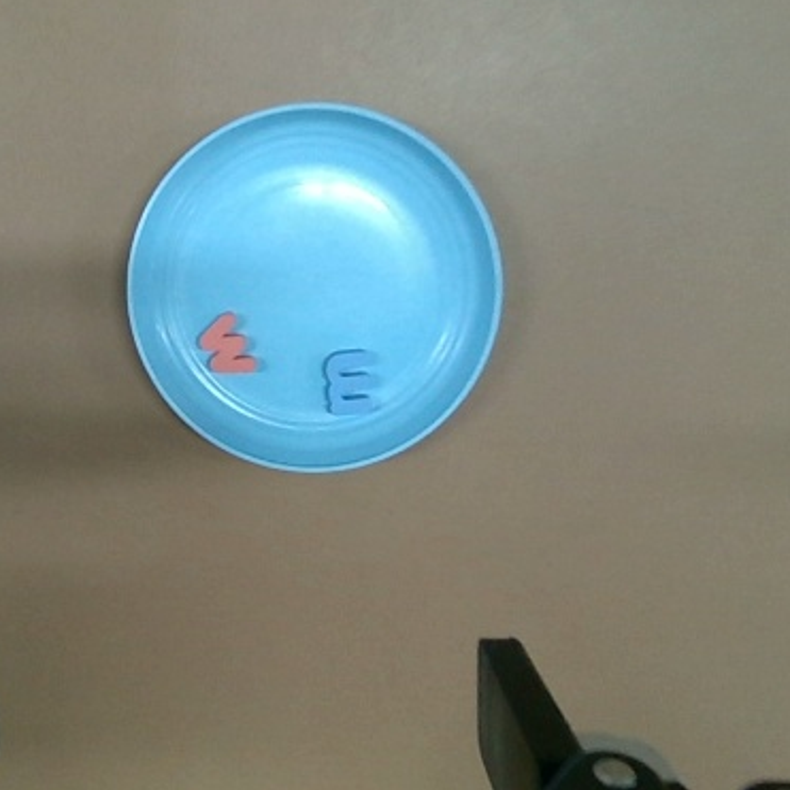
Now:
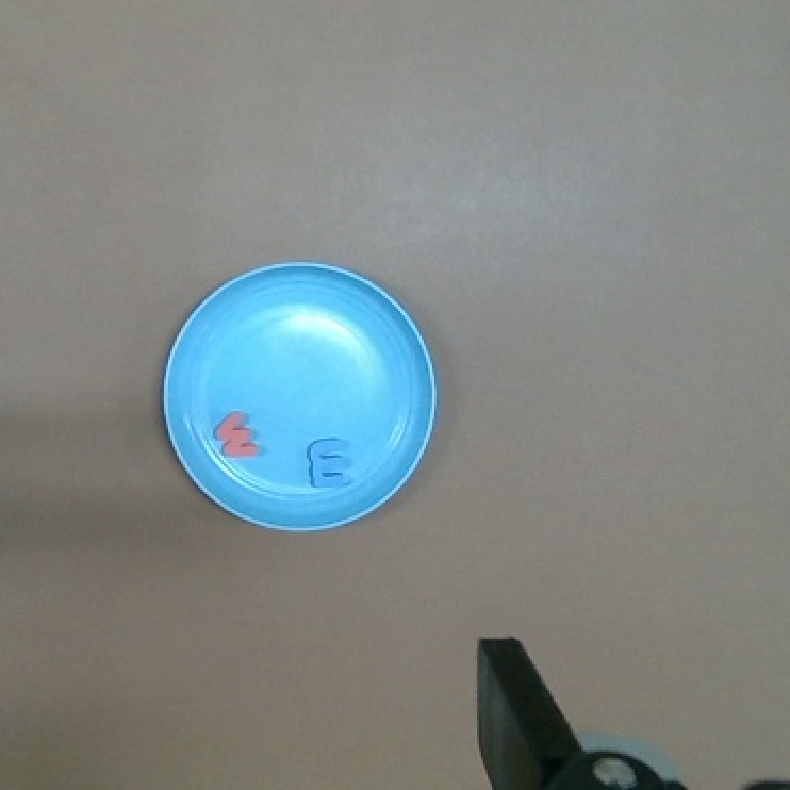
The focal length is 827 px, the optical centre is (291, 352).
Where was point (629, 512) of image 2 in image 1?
[747, 451]
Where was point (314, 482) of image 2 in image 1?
[330, 407]
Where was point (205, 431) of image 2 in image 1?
[185, 338]
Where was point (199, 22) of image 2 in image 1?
out of view
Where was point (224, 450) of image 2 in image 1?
[211, 364]
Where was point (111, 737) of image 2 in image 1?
[75, 713]
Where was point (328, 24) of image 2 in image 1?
out of view
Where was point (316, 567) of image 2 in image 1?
[332, 515]
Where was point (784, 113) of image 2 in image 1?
out of view
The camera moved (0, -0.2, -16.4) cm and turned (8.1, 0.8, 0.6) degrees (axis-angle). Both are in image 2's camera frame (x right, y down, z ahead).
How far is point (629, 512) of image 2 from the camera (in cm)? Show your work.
Same point in image 1: (747, 451)
Lens distortion: small
Corrected for the turn = (747, 451) rotated by (-8.1, -0.8, -0.6) degrees = (746, 566)
Shift in x = 746 - 629 = 117 px
Pixels from centre = 746 - 291 = 455 px
Depth = (focal length × move right - pixels from centre × move ahead) / shift = (827 × 0 - 455 × (-16.4)) / 117 = (0 - (-7462)) / 117 = 7462 / 117 = 63.8 cm
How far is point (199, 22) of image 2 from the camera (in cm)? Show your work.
Same point in image 1: out of view, so can't triangulate
Depth by eye ≈ 60.3 cm
